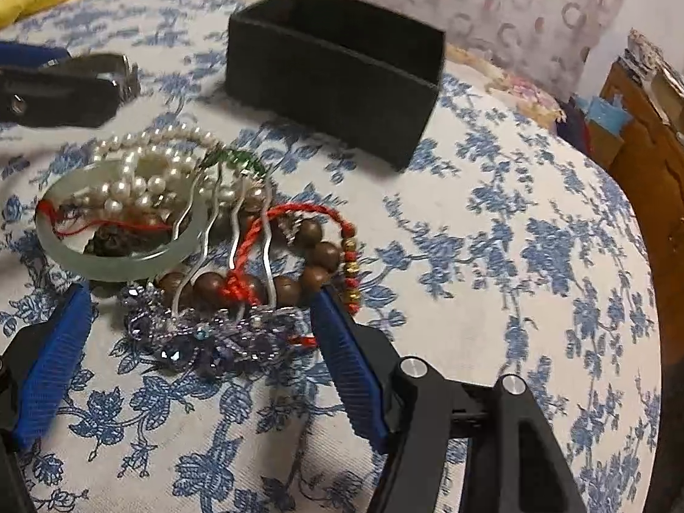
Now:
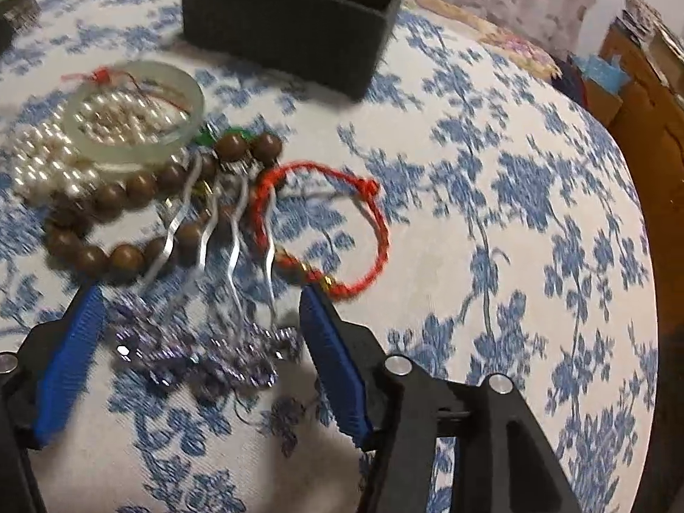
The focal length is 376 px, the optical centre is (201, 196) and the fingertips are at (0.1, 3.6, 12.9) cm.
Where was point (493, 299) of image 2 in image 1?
[523, 366]
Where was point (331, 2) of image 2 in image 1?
[384, 69]
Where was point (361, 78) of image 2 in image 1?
[407, 148]
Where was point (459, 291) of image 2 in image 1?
[495, 360]
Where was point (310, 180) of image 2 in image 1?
[363, 255]
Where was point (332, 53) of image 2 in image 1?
[381, 120]
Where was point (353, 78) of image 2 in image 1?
[399, 148]
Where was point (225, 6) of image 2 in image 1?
[273, 63]
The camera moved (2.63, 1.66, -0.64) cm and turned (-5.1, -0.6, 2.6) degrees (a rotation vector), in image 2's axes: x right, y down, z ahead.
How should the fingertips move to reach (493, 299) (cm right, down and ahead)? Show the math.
Same point in image 1: (523, 366)
Lens distortion: too large to triangulate
Estimated depth: about 12.2 cm
Right of the camera: about 12.7 cm
Down from the camera: about 4.5 cm
Offset = (right, down, depth) - fingertips = (12.7, 4.5, 12.2) - (0.1, 3.6, 12.9) = (12.6, 0.9, -0.7) cm
Between the fingers? no
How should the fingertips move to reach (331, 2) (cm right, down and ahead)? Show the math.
Same point in image 1: (384, 69)
Lens distortion: too large to triangulate
Estimated depth: about 16.6 cm
Right of the camera: about 6.7 cm
Down from the camera: about -10.0 cm
Offset = (right, down, depth) - fingertips = (6.7, -10.0, 16.6) - (0.1, 3.6, 12.9) = (6.6, -13.6, 3.7) cm
Between the fingers? no
